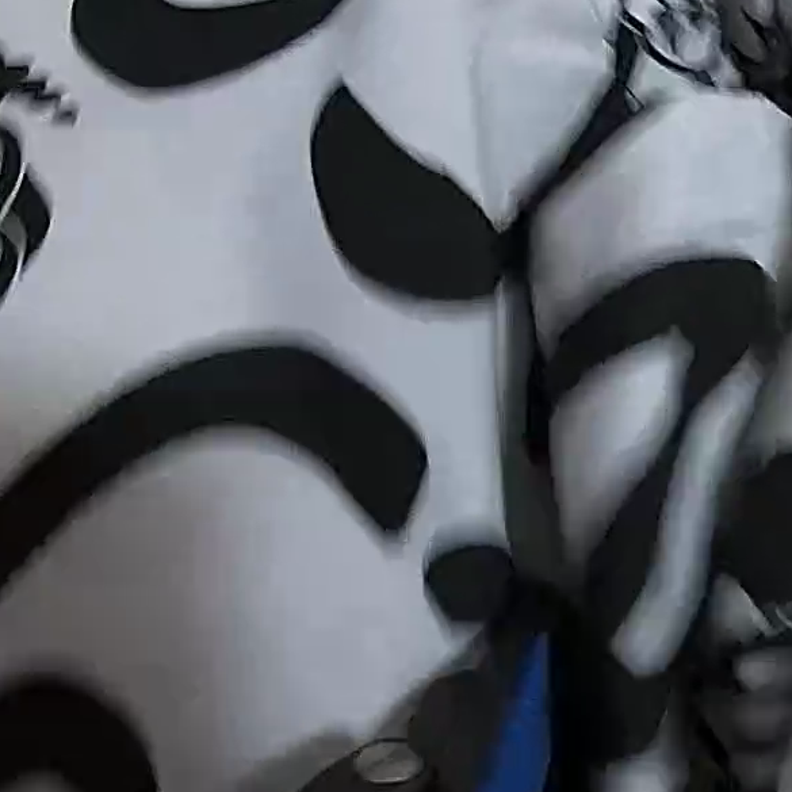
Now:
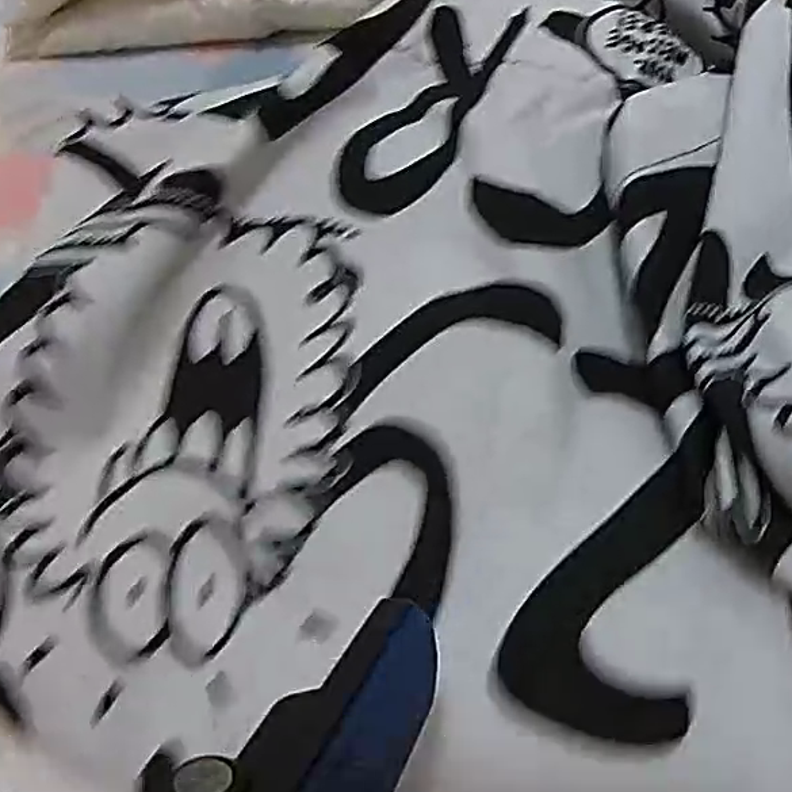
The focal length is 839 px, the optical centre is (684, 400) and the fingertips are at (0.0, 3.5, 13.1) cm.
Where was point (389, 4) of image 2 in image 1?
out of view
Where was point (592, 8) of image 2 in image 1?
out of view
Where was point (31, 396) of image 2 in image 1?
out of view
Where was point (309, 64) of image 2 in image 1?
out of view
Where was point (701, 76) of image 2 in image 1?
[727, 76]
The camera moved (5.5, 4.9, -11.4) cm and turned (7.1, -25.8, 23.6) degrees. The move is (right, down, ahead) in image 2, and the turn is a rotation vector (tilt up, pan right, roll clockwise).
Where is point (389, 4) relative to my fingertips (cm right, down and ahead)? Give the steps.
In image 1: out of view, so can't triangulate
Depth by eye ~ 27.1 cm
Right of the camera ~ -10.9 cm
Down from the camera ~ -14.6 cm
From the fingertips = (right, down, depth) - fingertips = (-10.9, -14.6, 27.1) - (0.0, 3.5, 13.1) = (-10.9, -18.1, 14.0) cm
Between the fingers? no
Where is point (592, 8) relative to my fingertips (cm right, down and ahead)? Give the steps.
In image 1: out of view, so can't triangulate
Depth by eye ~ 28.9 cm
Right of the camera ~ -3.5 cm
Down from the camera ~ -14.7 cm
From the fingertips = (right, down, depth) - fingertips = (-3.5, -14.7, 28.9) - (0.0, 3.5, 13.1) = (-3.5, -18.2, 15.8) cm
Between the fingers? no
